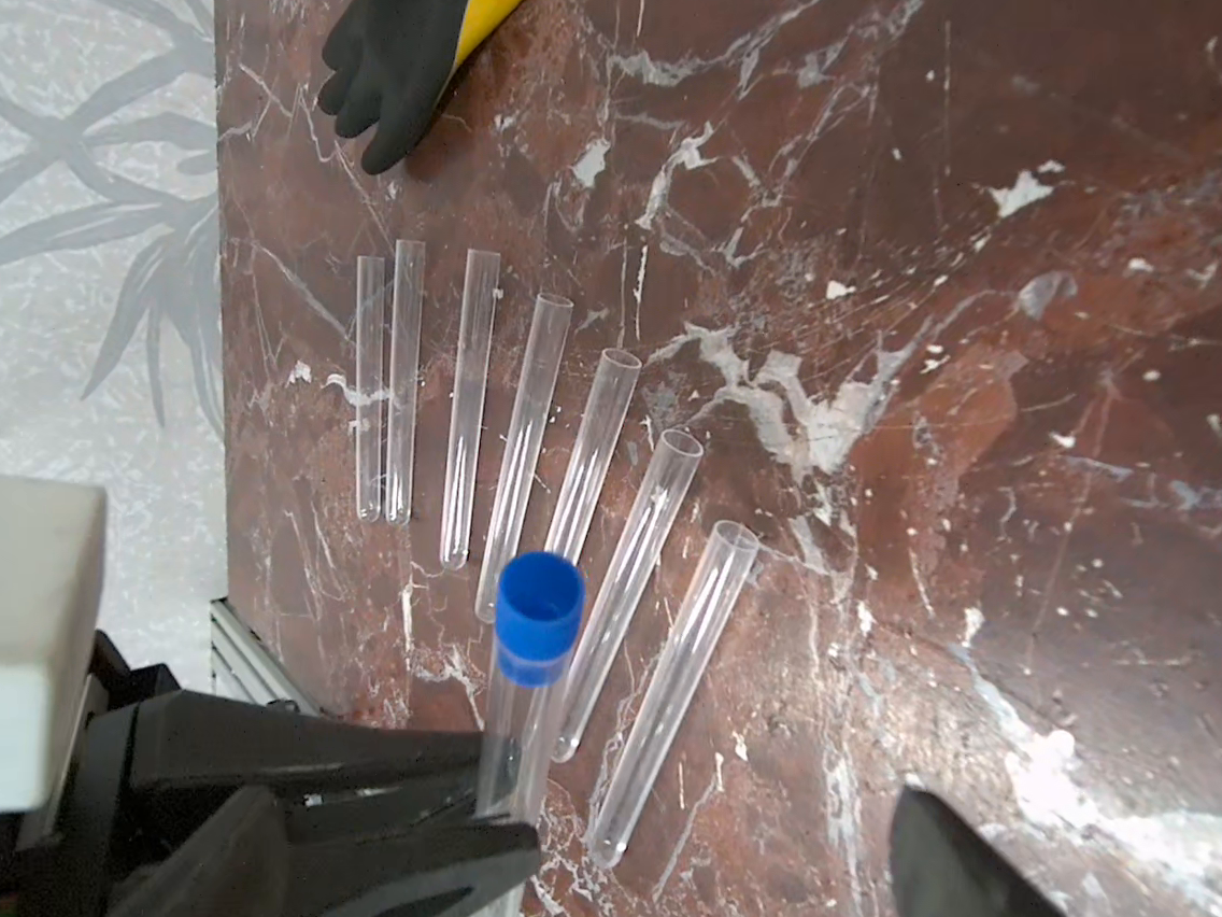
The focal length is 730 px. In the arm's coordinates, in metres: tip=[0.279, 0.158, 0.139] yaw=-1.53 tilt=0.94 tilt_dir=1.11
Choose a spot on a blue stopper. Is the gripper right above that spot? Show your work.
Blue stopper: at (542, 582)
Going straight down, the gripper lands at: (998, 604)
Offset right in the picture ≈ -0.033 m
Offset up in the picture ≈ 0.018 m
Picture right, in the arm's axes = (cos(yaw), sin(yaw)) = (cos(-1.53), sin(-1.53)) = (0.041, -0.999)
Picture up, in the arm's axes = (-sin(yaw), cos(yaw)) = (0.999, 0.041)
Move = offset right × picture right + offset up × picture up = -0.033 × (0.041, -0.999) + 0.018 × (0.999, 0.041) = (0.017, 0.034) m
Target = tip + move = (0.279, 0.158) + (0.017, 0.034) = (0.296, 0.192) m
Length of the move = √(0.017² + 0.034²) = 0.038 m
Lined up (within 0.02 m)? 0.038 ≥ 0.02, so no
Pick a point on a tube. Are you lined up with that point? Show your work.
Tube: at (478, 296)
Going straight down, the gripper lands at: (998, 604)
Offset right in the picture ≈ -0.233 m
Offset up in the picture ≈ 0.084 m
Picture right, in the arm's axes = (cos(yaw), sin(yaw)) = (cos(-1.53), sin(-1.53)) = (0.041, -0.999)
Picture up, in the arm's axes = (-sin(yaw), cos(yaw)) = (0.999, 0.041)
Move = offset right × picture right + offset up × picture up = -0.233 × (0.041, -0.999) + 0.084 × (0.999, 0.041) = (0.074, 0.236) m
Target = tip + move = (0.279, 0.158) + (0.074, 0.236) = (0.353, 0.394) m
Length of the move = √(0.074² + 0.236²) = 0.247 m
Lined up (within 0.02 m)? 0.247 ≥ 0.02, so no
